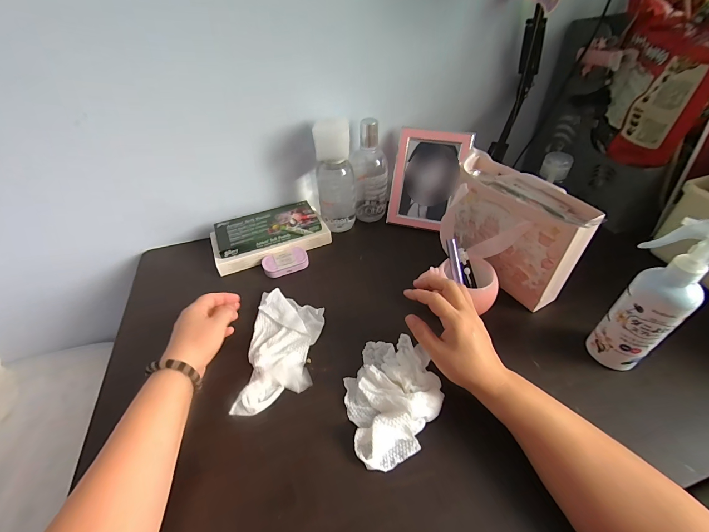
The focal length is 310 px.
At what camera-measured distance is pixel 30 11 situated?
764 millimetres

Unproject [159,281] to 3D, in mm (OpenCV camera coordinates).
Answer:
(-334, 26, 535)

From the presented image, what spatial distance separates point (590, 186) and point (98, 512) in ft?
2.761

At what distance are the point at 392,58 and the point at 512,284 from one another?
0.454 m

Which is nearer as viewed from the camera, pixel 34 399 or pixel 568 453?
pixel 568 453

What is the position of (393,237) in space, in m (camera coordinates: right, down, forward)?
(0.078, -0.058, 0.633)

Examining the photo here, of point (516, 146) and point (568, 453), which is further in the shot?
point (516, 146)

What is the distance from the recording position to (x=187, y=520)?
0.982 feet

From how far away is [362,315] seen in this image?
0.645m

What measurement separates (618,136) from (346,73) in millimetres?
498

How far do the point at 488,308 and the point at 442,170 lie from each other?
0.845 feet

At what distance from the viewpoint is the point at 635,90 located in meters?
0.491

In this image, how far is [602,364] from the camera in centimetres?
40.4

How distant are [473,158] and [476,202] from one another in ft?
0.271

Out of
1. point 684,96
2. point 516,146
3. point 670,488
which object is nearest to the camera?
point 670,488

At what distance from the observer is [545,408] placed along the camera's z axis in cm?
30.7

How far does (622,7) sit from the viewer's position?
0.604m

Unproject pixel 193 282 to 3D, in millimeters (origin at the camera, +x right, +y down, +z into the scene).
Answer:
(-283, 30, 550)

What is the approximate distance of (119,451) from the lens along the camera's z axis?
25.6 cm

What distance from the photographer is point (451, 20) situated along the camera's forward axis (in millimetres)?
532

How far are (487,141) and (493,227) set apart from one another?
0.256m

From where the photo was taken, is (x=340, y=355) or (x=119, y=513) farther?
(x=340, y=355)

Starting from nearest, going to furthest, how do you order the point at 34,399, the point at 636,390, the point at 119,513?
the point at 119,513, the point at 636,390, the point at 34,399
